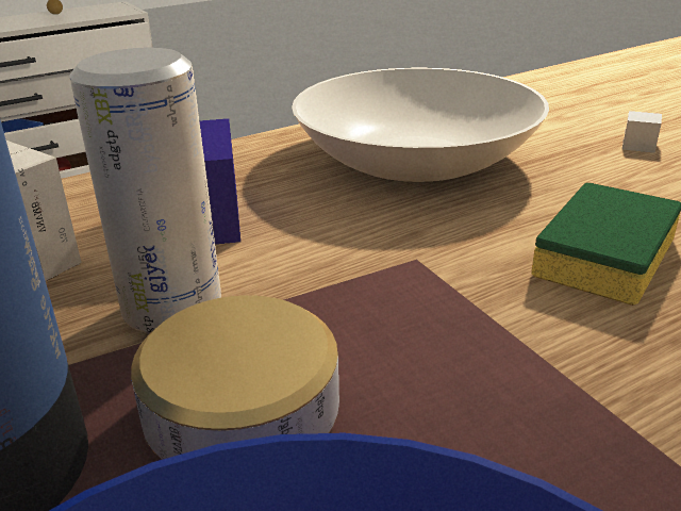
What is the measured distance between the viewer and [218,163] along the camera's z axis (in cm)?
40.3

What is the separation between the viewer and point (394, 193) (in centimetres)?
48.9

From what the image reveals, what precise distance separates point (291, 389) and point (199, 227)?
0.106 m

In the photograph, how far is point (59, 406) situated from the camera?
249mm

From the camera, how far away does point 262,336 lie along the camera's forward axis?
0.286 metres

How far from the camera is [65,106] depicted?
1.728 metres

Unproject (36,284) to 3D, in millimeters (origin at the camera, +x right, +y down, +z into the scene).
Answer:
(-105, 10, 232)

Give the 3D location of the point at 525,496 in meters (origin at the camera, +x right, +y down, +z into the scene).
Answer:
(0.055, 0.072, 0.206)

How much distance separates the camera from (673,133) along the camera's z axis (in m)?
0.577

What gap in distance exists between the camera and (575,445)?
27.9 centimetres

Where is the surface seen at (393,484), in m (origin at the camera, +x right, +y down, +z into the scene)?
(0.017, 0.073, 0.219)

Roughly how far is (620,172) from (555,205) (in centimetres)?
8.0

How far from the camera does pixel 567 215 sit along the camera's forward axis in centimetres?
39.9

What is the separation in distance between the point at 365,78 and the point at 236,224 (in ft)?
0.757

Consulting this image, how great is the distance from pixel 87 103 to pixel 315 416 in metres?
0.161

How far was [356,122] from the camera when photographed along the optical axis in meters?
0.577
